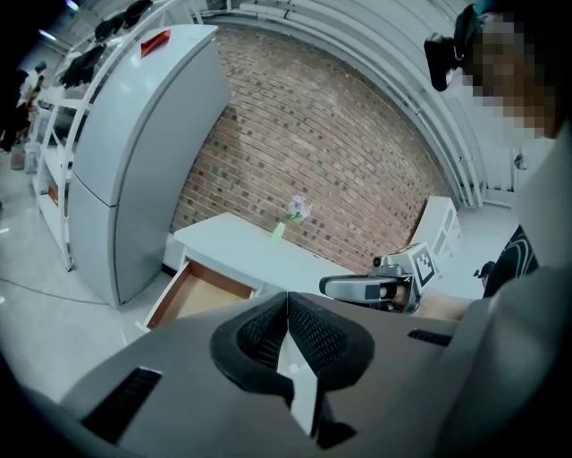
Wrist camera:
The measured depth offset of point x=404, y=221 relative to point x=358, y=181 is 17.7 centimetres.
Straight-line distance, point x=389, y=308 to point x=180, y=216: 129.3 centimetres.
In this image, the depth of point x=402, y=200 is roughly 118.4 centimetres.
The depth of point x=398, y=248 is 131.3 centimetres.
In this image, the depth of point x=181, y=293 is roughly 44.4 centimetres.
